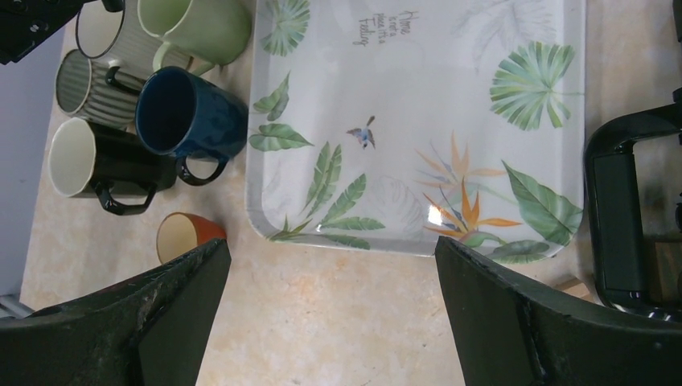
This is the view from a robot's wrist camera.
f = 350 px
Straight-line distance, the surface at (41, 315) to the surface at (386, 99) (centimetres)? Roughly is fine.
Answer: 30
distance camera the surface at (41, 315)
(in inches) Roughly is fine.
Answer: 3
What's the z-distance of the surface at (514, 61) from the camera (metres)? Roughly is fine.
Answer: 0.28
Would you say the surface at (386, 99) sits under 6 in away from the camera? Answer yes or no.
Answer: No.
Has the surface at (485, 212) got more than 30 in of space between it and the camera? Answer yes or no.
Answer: No.
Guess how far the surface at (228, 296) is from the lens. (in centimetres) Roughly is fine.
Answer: 40
